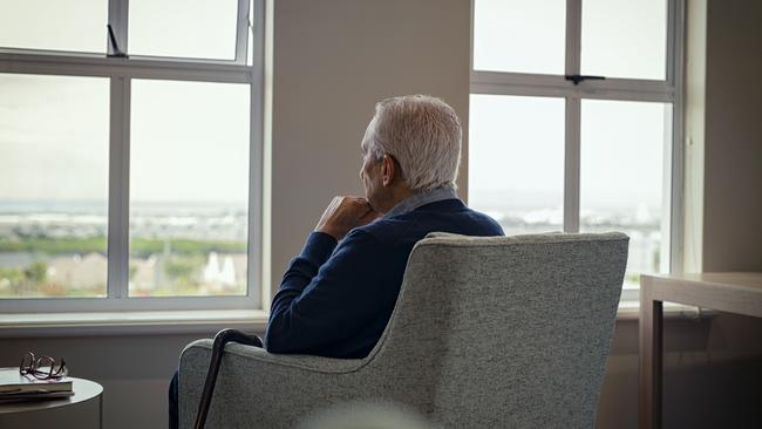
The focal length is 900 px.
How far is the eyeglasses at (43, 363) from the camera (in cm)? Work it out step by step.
Edges: (20, 362), (68, 373)
Real span: about 13.6 cm
Span in the image = sqrt((68 - 20)^2 + (373 - 362)^2) = 49 px
Distance = focal length * real span / span in the image = 900 * 13.6 / 49 = 249.8 cm
